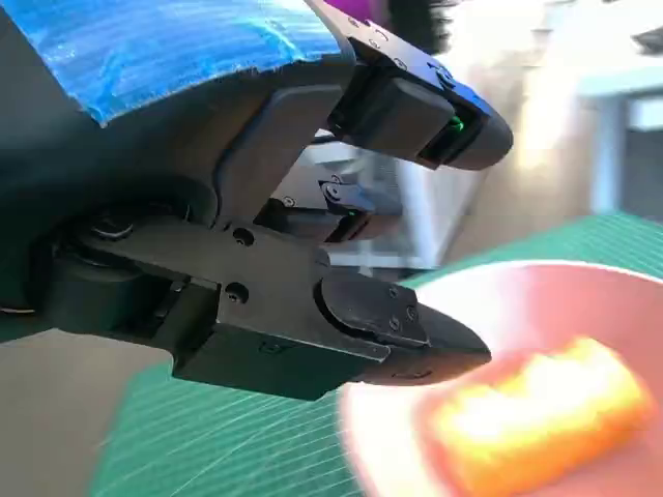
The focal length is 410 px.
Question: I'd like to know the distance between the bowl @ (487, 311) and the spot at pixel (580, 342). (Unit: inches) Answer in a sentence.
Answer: The actual distance between the bowl @ (487, 311) and the spot at pixel (580, 342) is close to 2.3 in.

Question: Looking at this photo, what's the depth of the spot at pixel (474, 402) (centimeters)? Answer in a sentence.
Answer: Seen from the camera, the spot at pixel (474, 402) lies at a depth of 23.3 cm.

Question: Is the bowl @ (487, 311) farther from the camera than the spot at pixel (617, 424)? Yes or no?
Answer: yes

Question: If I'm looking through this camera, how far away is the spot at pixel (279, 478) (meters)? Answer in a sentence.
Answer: The estimated depth of the spot at pixel (279, 478) from the camera is 0.284 m.

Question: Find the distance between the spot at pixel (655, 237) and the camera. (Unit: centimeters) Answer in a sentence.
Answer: Relative to the camera, the spot at pixel (655, 237) sits at a depth of 40.4 cm.

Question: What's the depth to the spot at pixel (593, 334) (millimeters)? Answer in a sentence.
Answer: The spot at pixel (593, 334) lies at roughly 262 mm from the camera.

